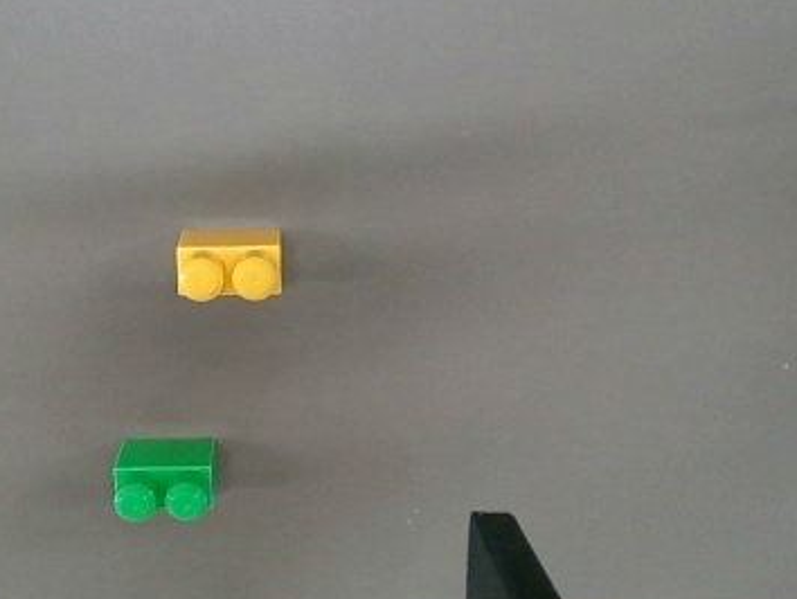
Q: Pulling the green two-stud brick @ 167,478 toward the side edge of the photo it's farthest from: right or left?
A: right
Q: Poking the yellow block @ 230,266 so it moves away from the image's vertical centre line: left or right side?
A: right
